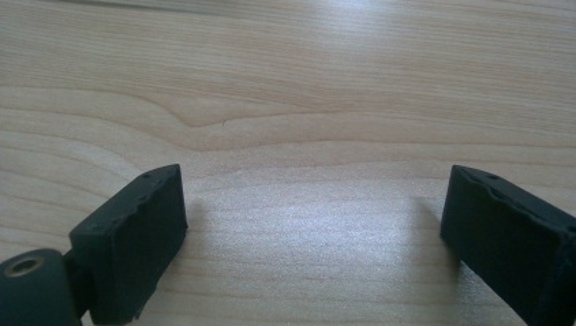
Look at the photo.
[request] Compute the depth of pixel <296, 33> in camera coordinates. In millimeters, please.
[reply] 145
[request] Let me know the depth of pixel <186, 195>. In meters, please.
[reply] 0.106
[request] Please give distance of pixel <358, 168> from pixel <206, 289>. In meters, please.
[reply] 0.067
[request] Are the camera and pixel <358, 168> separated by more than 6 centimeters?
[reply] yes
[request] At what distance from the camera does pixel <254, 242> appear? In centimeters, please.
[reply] 9.9
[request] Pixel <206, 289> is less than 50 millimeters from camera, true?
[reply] no
